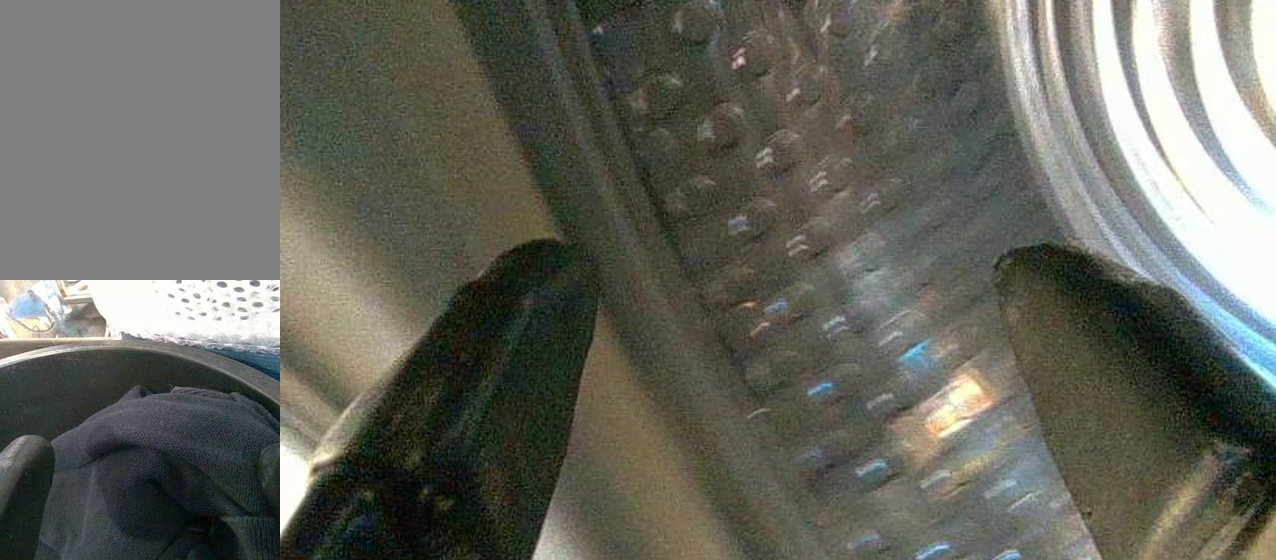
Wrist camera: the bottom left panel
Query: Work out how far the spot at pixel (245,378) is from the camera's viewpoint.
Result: 15.0 cm.
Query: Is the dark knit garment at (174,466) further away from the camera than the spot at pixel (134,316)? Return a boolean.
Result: False
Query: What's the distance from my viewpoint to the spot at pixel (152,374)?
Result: 19.9 cm.
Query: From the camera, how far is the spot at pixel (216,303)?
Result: 16.0 cm.
